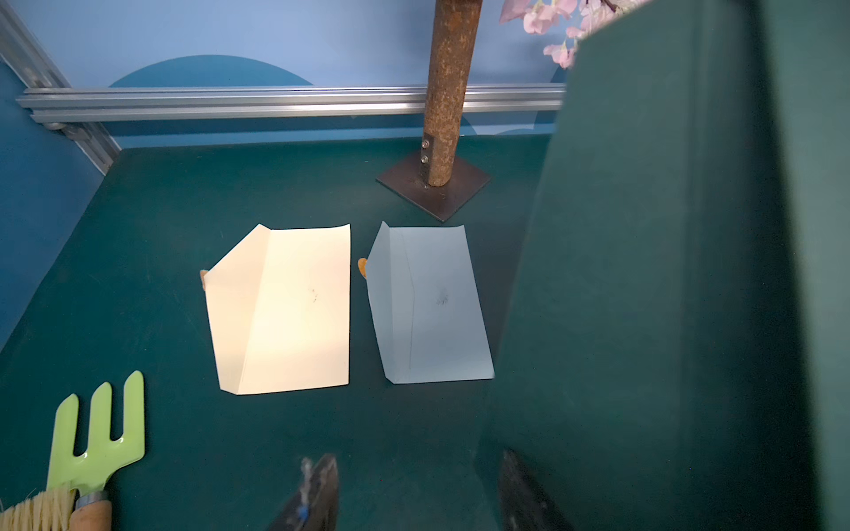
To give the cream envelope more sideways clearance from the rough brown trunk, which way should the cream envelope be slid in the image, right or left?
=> left
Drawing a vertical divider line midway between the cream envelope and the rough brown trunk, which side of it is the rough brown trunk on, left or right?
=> right
